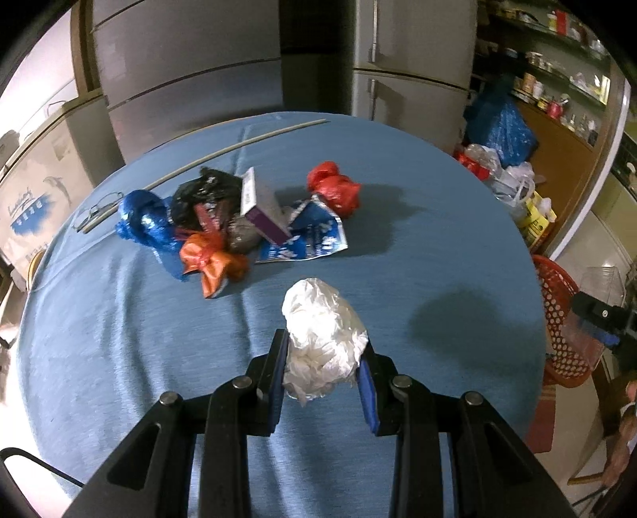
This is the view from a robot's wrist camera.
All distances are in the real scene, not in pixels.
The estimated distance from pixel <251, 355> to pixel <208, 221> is 5.1 in.
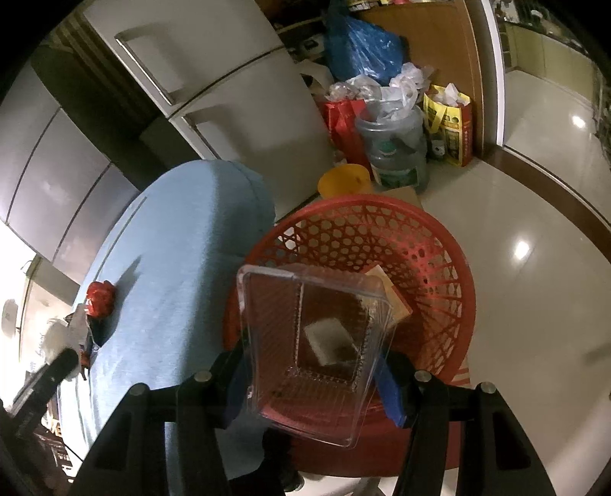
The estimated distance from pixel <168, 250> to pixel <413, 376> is 12.7 in.
